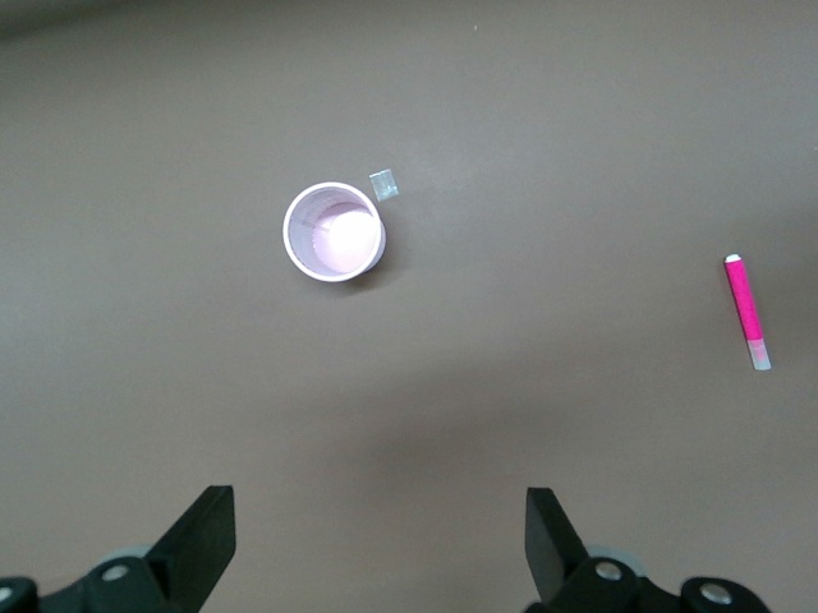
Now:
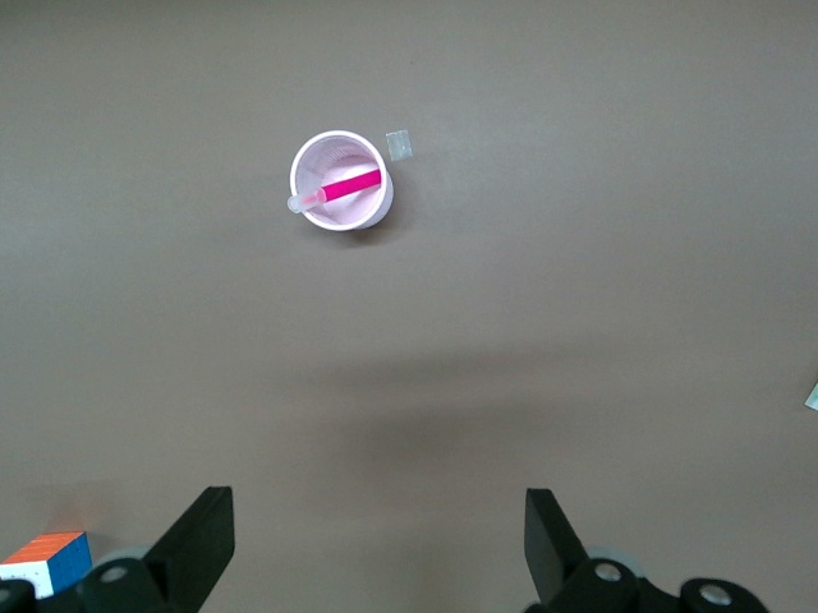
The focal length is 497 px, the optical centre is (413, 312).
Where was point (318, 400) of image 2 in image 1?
[336, 451]
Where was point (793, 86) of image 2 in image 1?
[758, 81]
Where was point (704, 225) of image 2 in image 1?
[696, 225]
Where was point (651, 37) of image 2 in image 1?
[615, 52]
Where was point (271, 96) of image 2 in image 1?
[251, 154]
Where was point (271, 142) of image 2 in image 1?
[257, 199]
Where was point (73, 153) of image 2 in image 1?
[58, 236]
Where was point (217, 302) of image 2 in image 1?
[221, 365]
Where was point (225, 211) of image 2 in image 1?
[218, 273]
